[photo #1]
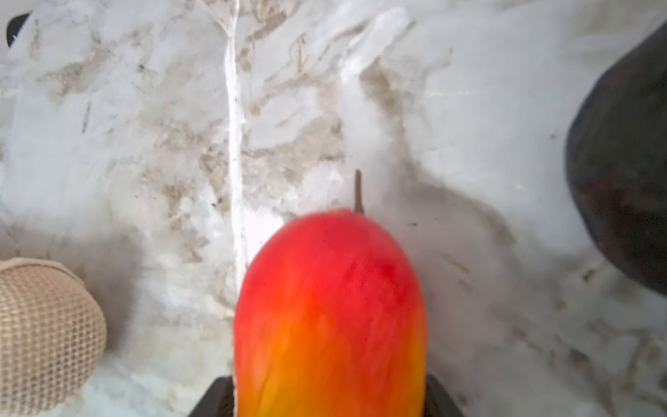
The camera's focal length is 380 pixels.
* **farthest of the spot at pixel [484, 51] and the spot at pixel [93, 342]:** The spot at pixel [93, 342].
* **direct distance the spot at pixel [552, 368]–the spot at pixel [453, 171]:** 2.0 inches.
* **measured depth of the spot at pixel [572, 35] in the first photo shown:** 4.0 inches.
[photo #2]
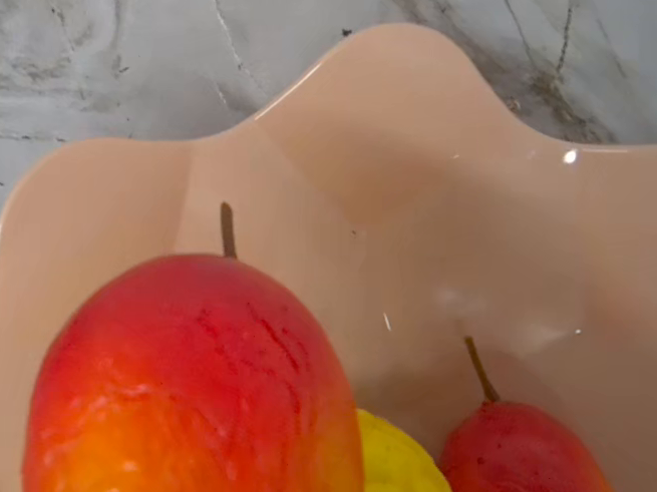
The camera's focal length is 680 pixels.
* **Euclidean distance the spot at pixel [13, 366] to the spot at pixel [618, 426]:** 6.6 inches.
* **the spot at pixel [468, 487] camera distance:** 7.1 inches.
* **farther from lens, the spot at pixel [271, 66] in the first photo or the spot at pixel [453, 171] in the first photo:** The spot at pixel [271, 66] in the first photo.
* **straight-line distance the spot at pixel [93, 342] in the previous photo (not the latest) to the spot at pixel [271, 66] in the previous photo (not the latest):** 4.6 inches.
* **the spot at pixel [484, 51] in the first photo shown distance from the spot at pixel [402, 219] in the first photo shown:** 2.1 inches.
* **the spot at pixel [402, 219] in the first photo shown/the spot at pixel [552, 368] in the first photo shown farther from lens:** The spot at pixel [402, 219] in the first photo shown.
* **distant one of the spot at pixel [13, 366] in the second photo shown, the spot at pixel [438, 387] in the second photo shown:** The spot at pixel [438, 387] in the second photo shown.
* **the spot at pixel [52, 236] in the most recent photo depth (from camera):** 6.1 inches.
